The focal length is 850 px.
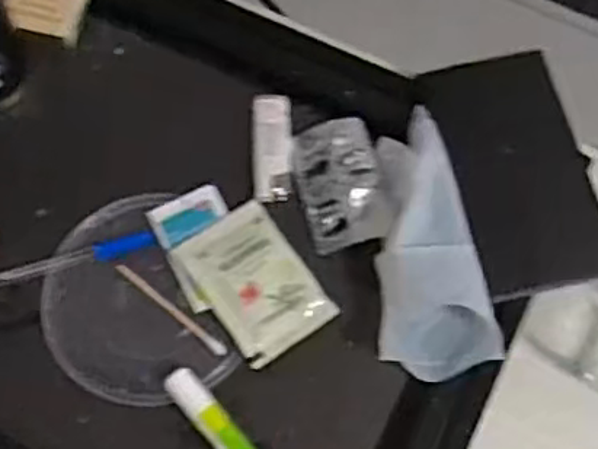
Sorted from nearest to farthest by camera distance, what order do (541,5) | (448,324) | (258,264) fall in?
(448,324)
(258,264)
(541,5)

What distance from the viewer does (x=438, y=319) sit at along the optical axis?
51.7cm

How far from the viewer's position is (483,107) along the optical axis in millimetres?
591

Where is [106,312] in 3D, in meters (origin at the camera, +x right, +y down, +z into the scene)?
(-0.128, 0.059, 0.567)

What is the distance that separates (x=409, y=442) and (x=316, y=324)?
97 millimetres

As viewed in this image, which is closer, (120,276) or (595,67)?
(120,276)

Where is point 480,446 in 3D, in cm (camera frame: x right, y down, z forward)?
(12.4, 15.1, 57.4)

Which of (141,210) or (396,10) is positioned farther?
(396,10)

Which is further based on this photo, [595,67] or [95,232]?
[595,67]

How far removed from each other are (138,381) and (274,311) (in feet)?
0.324

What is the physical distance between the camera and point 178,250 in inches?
22.50

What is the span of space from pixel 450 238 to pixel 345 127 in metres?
0.123

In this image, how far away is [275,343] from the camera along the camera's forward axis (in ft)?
1.822

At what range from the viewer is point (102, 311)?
1.860 feet

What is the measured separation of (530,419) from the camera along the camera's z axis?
575 millimetres

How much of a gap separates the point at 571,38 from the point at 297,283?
86.5 cm

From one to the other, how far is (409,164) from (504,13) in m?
0.802

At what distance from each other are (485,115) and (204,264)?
0.724 ft

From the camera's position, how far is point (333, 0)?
127.7cm

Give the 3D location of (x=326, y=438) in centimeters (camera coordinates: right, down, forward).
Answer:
(1.8, 13.7, 54.3)

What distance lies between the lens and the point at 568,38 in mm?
1267

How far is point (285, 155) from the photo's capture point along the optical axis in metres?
0.604

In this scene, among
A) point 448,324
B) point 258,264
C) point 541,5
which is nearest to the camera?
point 448,324
